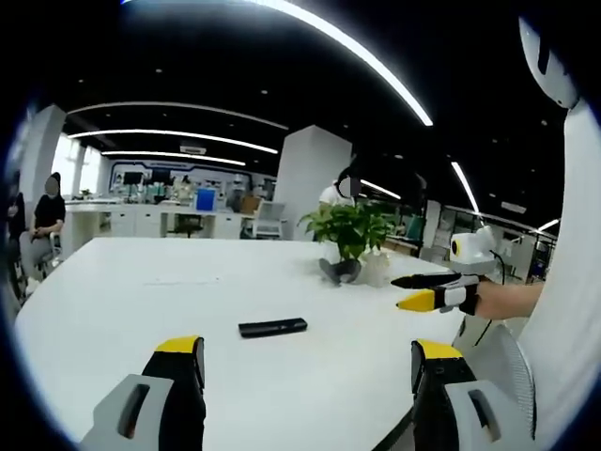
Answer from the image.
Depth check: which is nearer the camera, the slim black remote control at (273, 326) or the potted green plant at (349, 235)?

Pretty sure it's the slim black remote control.

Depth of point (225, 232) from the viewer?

Maybe 2.5 metres.

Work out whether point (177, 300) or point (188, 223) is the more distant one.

Point (188, 223) is further away.

